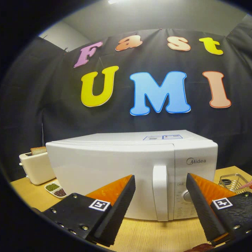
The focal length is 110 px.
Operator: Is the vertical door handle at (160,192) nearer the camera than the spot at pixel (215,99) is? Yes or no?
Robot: Yes.
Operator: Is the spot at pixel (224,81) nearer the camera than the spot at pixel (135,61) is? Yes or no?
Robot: Yes.
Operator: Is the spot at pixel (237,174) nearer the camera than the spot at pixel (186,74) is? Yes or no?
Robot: Yes.
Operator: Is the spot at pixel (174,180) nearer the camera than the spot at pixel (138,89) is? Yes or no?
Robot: Yes.
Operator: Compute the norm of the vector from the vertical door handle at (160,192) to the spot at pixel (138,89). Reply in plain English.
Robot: The spot at pixel (138,89) lies at a distance from the vertical door handle at (160,192) of about 61.1 centimeters.
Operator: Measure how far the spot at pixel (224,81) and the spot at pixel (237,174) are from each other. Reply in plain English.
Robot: A straight line from the spot at pixel (224,81) to the spot at pixel (237,174) would be 64.7 centimeters long.
